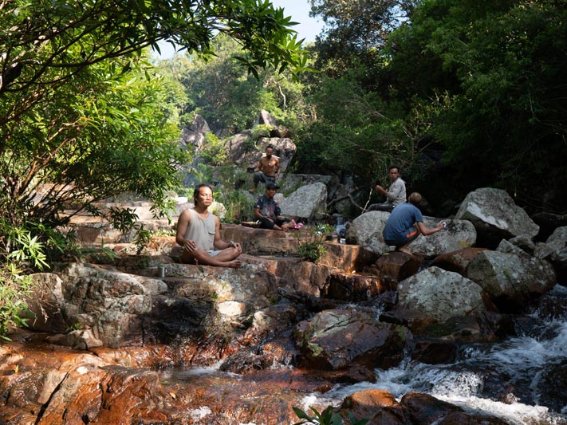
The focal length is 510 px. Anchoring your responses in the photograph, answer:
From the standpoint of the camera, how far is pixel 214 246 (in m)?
7.74

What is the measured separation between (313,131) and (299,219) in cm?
919

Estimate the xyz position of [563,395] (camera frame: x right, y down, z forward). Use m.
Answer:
(2.83, 1.86, 5.20)

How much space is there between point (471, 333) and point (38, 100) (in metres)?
5.77

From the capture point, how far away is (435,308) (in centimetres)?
754

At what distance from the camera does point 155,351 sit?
5.78 meters

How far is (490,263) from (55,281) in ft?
20.9

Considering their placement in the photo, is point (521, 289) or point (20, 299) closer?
point (20, 299)

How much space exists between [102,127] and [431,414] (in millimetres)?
4721

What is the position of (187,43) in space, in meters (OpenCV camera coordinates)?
(-0.72, -1.28, 3.87)

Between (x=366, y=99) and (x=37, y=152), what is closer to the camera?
(x=37, y=152)

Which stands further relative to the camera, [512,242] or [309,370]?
[512,242]

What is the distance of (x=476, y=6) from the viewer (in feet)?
44.6

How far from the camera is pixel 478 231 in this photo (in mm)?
11242

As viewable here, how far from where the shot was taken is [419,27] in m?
16.4

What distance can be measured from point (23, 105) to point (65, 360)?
2.53m

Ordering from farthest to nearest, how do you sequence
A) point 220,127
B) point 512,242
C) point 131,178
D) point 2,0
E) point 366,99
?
point 220,127 > point 366,99 > point 512,242 > point 131,178 > point 2,0

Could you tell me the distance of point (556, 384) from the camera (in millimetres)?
5395

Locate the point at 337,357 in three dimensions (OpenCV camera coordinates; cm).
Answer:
(61, 164, 578)

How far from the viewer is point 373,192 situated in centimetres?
1767

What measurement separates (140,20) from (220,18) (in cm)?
77

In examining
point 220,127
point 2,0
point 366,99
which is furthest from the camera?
point 220,127

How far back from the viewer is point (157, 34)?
12.1 ft
